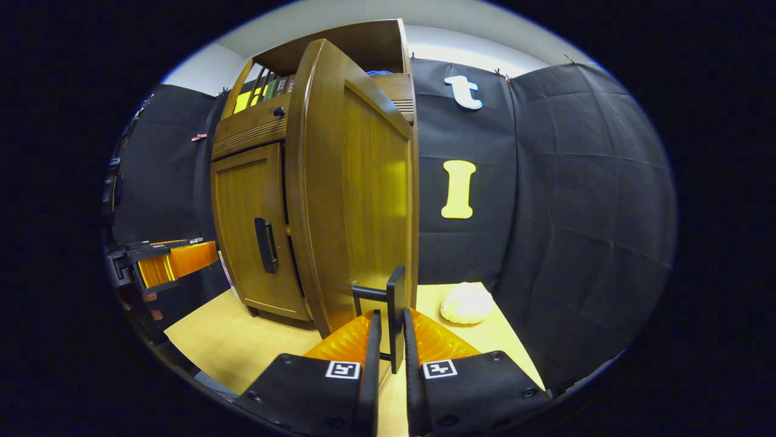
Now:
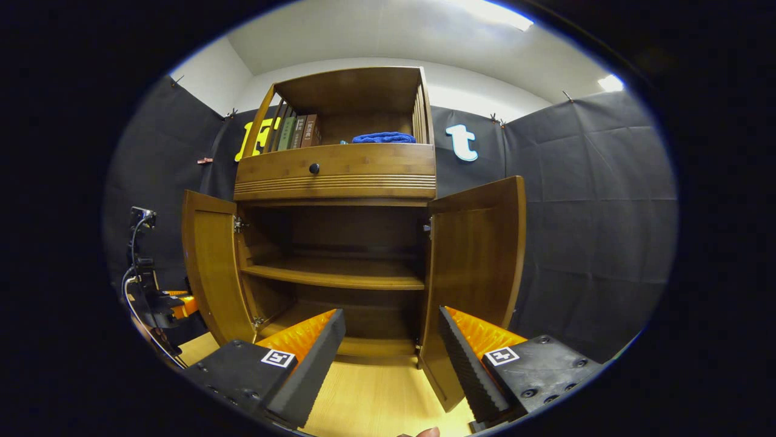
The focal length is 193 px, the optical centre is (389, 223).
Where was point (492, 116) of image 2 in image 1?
[496, 71]
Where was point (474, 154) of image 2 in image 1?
[478, 103]
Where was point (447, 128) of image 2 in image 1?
[446, 78]
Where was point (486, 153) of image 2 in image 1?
[492, 102]
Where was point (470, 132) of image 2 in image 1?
[472, 82]
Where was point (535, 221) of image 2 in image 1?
[548, 177]
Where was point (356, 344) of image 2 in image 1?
hidden
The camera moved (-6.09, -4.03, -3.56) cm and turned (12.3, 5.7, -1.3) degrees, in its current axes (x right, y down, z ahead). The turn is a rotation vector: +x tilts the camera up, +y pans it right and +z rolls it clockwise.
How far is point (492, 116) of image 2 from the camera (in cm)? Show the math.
In image 1: (496, 71)
Lens distortion: too large to triangulate
Depth by eye ≈ 61.5 cm
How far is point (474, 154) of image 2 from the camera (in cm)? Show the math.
In image 1: (478, 103)
Lens distortion: too large to triangulate
Depth by eye ≈ 59.6 cm
